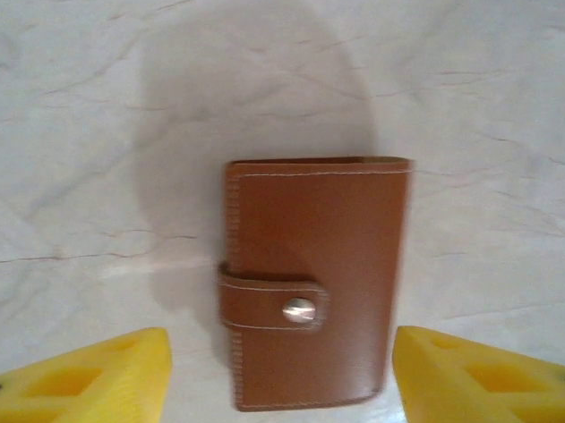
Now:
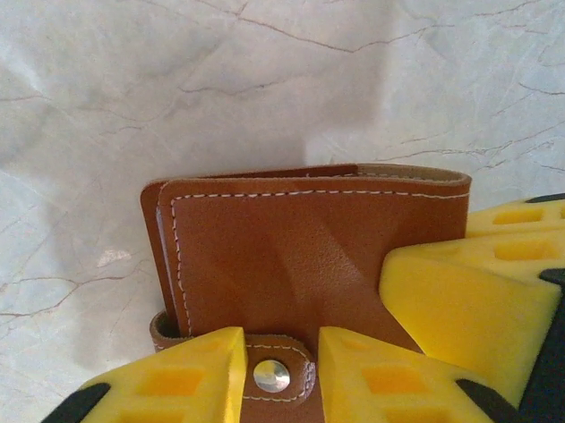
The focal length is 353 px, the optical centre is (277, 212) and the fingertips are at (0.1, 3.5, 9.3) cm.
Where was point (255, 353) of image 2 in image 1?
[285, 295]
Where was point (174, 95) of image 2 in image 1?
[251, 116]
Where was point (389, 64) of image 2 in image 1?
[388, 109]
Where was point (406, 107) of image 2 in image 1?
[398, 137]
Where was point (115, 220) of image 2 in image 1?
[196, 195]
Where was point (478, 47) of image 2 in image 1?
[445, 104]
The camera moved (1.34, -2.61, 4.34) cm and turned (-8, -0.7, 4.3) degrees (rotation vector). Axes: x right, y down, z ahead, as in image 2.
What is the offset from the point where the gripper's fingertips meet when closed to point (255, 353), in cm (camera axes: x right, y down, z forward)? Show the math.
In image 1: (285, 295)
Lens distortion: small
Without the rotation = (285, 295) rotated by (8, 0.7, -4.3) degrees = (293, 243)
Parallax in y = 243 - 353 = -110 px
Pixels from centre = 243 - 212 = 31 px
Depth = (focal length * move down - pixels from centre * move ahead) / parallax = (353 * (-2.61) - 31 * 4.34) / (-110) = (-921.33 - 134.54) / (-110) = -1055.87 / (-110) = 9.6 cm
Right of the camera = (x - centre x) * depth / focal length = (255 - 277) * 9.6 / 353 = -0.6 cm
Down from the camera = (y - centre y) * depth / focal length = (353 - 212) * 9.6 / 353 = 3.8 cm
From the fingertips = (right, down, depth) - fingertips = (-0.6, 3.8, 9.6) - (0.1, 3.5, 9.3) = (-0.7, 0.3, 0.3) cm
Between the fingers? yes
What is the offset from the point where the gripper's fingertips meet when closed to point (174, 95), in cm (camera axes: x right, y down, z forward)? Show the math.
In image 1: (251, 116)
Lens distortion: small
Without the rotation = (251, 116) rotated by (8, 0.7, -4.3) degrees = (245, 63)
Parallax in x = 245 - 174 = 71 px
Pixels from centre = 245 - 277 = -32 px
Depth = (focal length * move right - pixels from centre * move ahead) / parallax = (353 * 1.34 - (-32) * 4.34) / 71 = (473.02 - (-138.88)) / 71 = 611.9 / 71 = 8.6 cm
Right of the camera = (x - centre x) * depth / focal length = (174 - 277) * 8.6 / 353 = -2.5 cm
Down from the camera = (y - centre y) * depth / focal length = (95 - 212) * 8.6 / 353 = -2.9 cm
From the fingertips = (right, down, depth) - fingertips = (-2.5, -2.9, 8.6) - (0.1, 3.5, 9.3) = (-2.6, -6.4, -0.7) cm
Between the fingers? no
